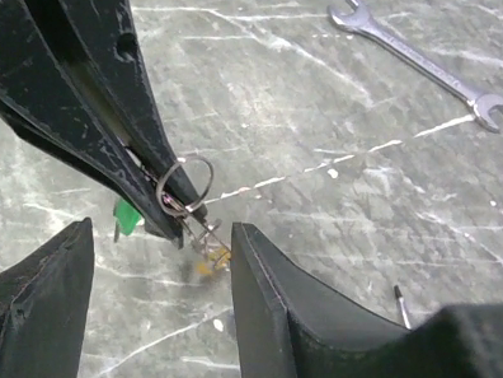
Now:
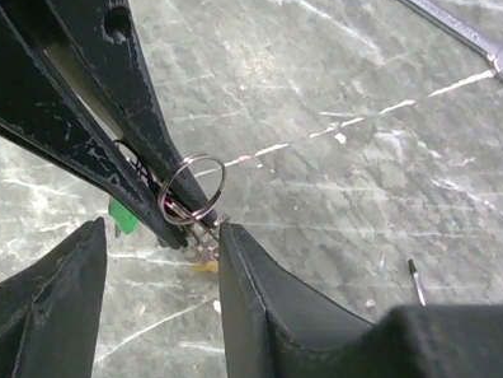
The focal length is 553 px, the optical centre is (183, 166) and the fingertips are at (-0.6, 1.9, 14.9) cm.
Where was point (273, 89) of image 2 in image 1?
[272, 127]
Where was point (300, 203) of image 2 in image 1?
[295, 231]
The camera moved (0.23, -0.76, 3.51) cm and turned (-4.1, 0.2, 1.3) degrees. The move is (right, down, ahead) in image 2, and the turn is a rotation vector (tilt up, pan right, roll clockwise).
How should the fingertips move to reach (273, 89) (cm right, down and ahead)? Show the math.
In image 1: (272, 127)
Lens distortion: small
Without the rotation = (272, 127) rotated by (4.1, -0.2, -1.3) degrees = (269, 85)
Disparity in x = 269 − 273 = -4 px, too small to triangulate
Depth ≈ 39.1 cm
Right of the camera = (x − centre x) × depth ÷ focal length = (273 − 183) × 39.1 ÷ 553 = 6.4 cm
Down from the camera = (y − centre y) × depth ÷ focal length = (89 − 166) × 39.1 ÷ 553 = -5.4 cm
Offset = (right, down, depth) − fingertips = (6.4, -5.4, 39.1) − (-0.6, 1.9, 14.9) = (7.0, -7.3, 24.2) cm
Between the fingers? no
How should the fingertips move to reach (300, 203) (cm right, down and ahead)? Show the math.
In image 1: (295, 231)
Lens distortion: small
Without the rotation = (295, 231) rotated by (4.1, -0.2, -1.3) degrees = (293, 189)
Disparity in y = 189 − 203 = -14 px
Pixels from centre = 189 − 166 = 23 px
Depth = (focal length × move down − pixels from centre × move ahead) ÷ disparity = (553 × (-0.76) − 23 × 3.51) ÷ (-14) = (-420.28 − 80.73) ÷ (-14) = -501.01 ÷ (-14) = 35.8 cm
Right of the camera = (x − centre x) × depth ÷ focal length = (300 − 183) × 35.8 ÷ 553 = 7.6 cm
Down from the camera = (y − centre y) × depth ÷ focal length = (203 − 166) × 35.8 ÷ 553 = 2.4 cm
Offset = (right, down, depth) − fingertips = (7.6, 2.4, 35.8) − (-0.6, 1.9, 14.9) = (8.2, 0.5, 20.9) cm
Between the fingers? no
